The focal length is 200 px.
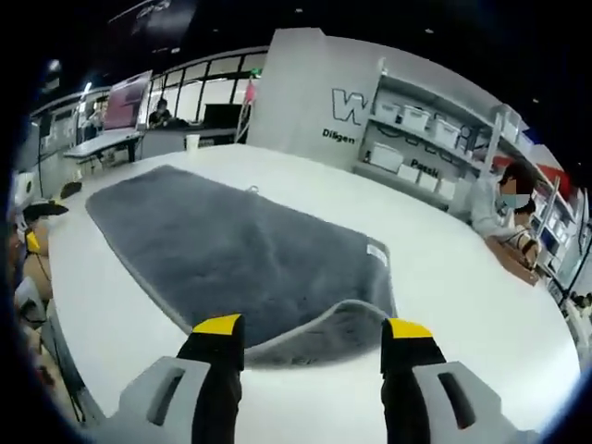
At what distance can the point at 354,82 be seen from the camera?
204.7 centimetres

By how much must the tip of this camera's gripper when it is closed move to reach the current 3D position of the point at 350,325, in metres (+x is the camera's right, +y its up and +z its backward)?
(0.036, -0.048, -0.065)

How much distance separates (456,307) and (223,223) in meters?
0.46

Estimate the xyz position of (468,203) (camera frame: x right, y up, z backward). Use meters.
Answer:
(1.125, 0.195, -1.011)

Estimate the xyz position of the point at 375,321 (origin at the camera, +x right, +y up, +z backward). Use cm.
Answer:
(8.0, -10.6, -20.2)

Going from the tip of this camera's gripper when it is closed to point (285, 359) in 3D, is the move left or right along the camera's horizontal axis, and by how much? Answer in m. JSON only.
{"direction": "left", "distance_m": 0.031}

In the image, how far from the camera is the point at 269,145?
2.69m

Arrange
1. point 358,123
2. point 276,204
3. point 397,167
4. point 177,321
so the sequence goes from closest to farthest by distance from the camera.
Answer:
point 177,321 < point 276,204 < point 397,167 < point 358,123

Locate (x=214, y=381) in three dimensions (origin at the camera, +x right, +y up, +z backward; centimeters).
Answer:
(-3.6, -5.9, -5.3)

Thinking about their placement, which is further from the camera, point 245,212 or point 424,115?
point 424,115

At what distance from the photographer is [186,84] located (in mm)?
3136

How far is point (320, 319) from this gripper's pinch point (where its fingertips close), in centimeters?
7.8

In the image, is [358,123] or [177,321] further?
[358,123]

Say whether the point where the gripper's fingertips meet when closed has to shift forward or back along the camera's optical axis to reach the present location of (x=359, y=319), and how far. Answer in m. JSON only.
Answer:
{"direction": "forward", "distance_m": 0.073}

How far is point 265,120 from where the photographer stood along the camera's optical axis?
2.52 meters

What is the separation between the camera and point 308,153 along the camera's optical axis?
2665 mm

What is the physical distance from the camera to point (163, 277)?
190 mm

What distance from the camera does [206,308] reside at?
17.9 cm

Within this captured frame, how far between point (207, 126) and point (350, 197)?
2799 millimetres

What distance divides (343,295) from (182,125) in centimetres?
303.0

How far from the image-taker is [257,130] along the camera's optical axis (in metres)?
2.61

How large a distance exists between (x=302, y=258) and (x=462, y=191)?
1439 mm

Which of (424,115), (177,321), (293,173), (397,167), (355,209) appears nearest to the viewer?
(177,321)

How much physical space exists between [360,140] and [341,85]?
2.798ft

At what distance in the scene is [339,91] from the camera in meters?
2.16

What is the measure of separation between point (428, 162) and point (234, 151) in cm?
243.5

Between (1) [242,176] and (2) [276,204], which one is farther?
(1) [242,176]
